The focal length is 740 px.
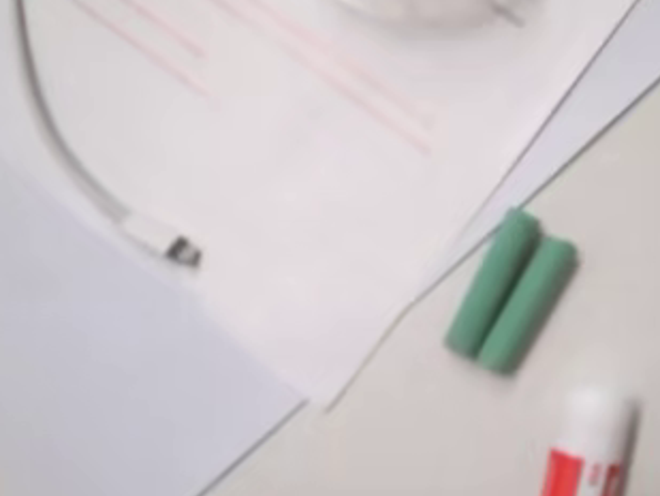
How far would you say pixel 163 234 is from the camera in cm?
21.7

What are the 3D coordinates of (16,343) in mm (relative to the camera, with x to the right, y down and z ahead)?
(-92, 28, 229)

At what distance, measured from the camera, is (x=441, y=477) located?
199 mm

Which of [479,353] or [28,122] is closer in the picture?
[479,353]

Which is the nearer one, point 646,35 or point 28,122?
point 646,35

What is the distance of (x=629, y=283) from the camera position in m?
0.192

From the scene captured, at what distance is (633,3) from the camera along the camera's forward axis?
19.7 cm

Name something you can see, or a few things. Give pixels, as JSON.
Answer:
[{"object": "cable", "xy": [154, 236]}]

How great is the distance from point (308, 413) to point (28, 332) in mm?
87

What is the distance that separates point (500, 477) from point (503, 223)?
2.71 inches

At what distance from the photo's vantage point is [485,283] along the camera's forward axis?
0.629 feet

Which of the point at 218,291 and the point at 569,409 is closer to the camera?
the point at 569,409

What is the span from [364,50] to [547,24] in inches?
2.02

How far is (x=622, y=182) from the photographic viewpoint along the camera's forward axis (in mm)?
194

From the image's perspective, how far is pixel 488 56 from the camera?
8.05 inches

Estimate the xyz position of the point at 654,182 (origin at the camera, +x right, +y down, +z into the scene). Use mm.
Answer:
(87, -18, 192)

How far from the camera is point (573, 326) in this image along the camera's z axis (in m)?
0.194

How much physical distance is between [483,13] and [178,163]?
97 mm
